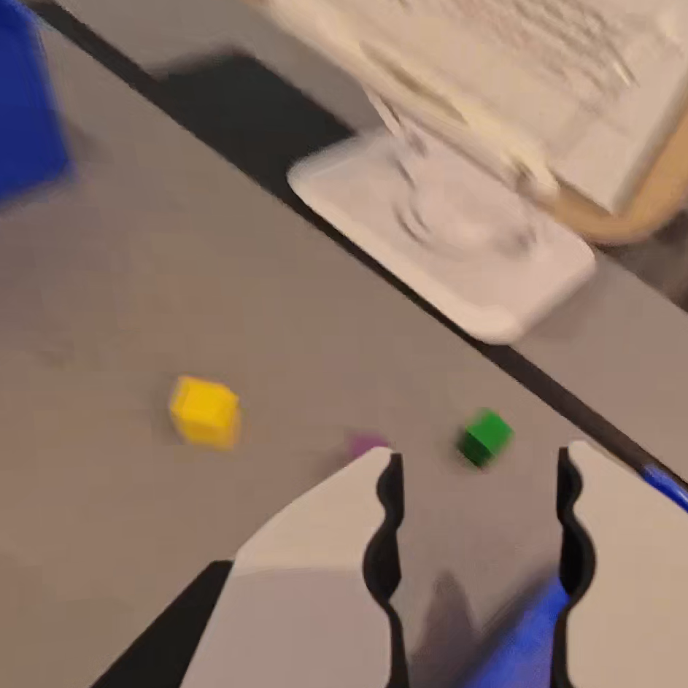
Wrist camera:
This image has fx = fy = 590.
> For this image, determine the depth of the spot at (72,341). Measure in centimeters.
43.1 cm.
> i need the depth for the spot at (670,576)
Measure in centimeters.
7.5 cm.
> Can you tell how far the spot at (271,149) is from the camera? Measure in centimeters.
57.6 cm.
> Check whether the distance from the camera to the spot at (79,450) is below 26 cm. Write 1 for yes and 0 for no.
0
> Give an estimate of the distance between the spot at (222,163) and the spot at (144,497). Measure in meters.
0.301 m.
